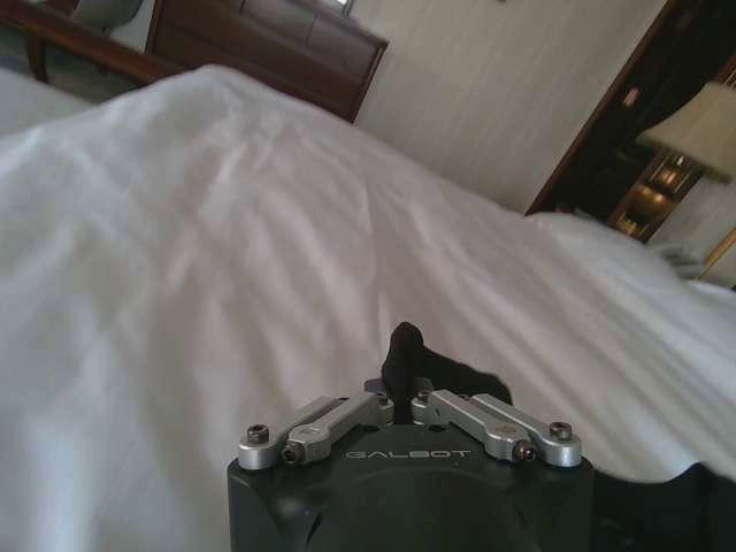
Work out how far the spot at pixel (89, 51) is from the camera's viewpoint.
105.2 centimeters
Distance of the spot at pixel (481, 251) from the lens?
77.0 centimeters
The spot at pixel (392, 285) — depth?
52.1 centimeters
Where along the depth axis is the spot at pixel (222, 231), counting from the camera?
47.3 centimeters
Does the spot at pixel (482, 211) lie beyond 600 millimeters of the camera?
yes
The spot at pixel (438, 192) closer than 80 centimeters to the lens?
no
